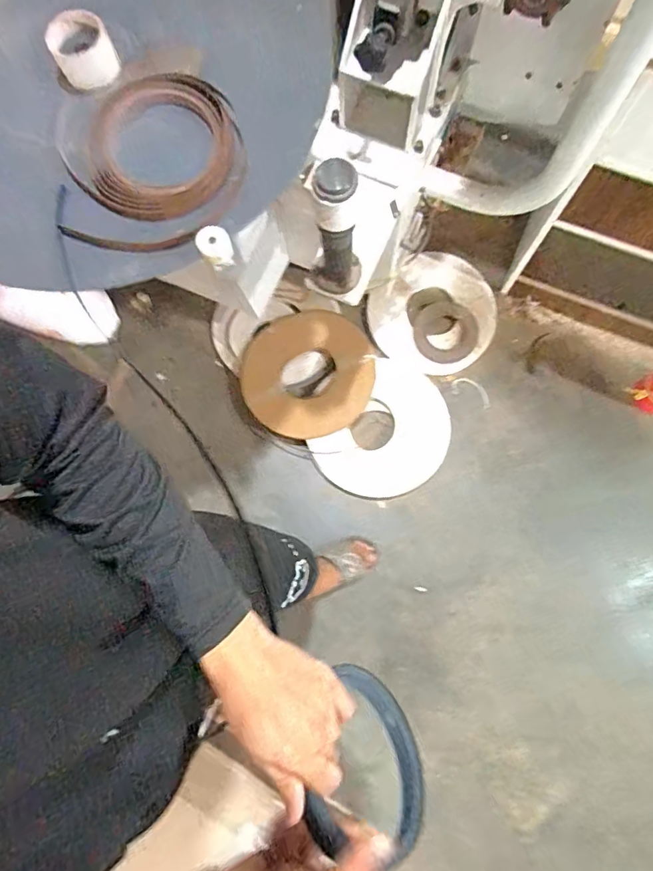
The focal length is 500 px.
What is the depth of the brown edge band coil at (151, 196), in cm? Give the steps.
Edge pixels: (62, 160), (246, 161)
Physical size ~ 26.2 cm
Size in the image = sqrt((246 - 62)**2 + (161 - 160)**2) = 184 px
Distance = focal length * physical size / size in the image = 500 * 26.2 / 184 = 71.2 cm
